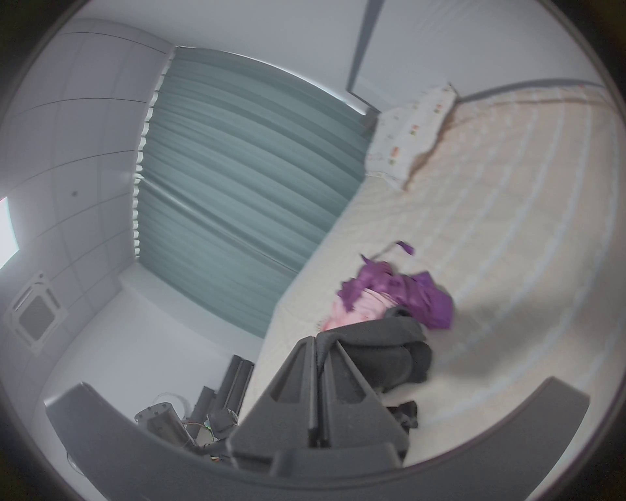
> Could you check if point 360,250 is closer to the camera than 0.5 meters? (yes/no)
No
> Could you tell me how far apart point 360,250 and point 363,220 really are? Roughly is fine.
Approximately 0.2 meters
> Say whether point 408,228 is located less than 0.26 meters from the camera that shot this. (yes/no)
No
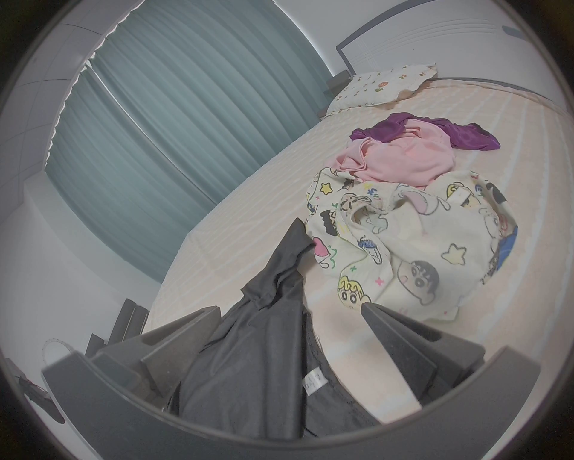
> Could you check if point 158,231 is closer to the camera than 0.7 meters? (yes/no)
No
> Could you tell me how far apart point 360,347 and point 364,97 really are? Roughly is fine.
Approximately 0.9 meters
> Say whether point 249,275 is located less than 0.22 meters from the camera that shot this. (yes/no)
No
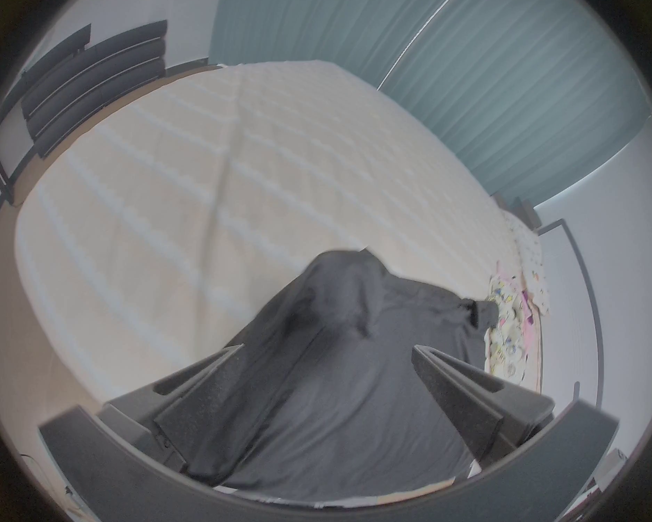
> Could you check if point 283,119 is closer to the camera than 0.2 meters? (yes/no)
No
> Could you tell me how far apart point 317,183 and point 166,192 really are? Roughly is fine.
Approximately 0.2 meters
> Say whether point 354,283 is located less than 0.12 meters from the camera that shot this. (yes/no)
No
